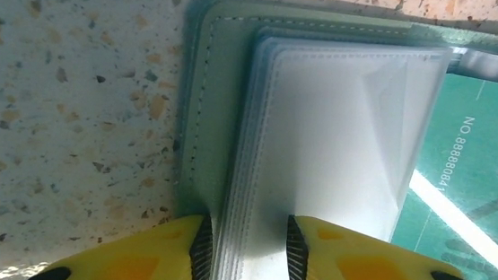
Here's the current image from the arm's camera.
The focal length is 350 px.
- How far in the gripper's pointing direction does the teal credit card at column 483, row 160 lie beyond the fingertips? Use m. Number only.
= 0.023
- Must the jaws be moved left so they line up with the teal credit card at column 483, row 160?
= nope
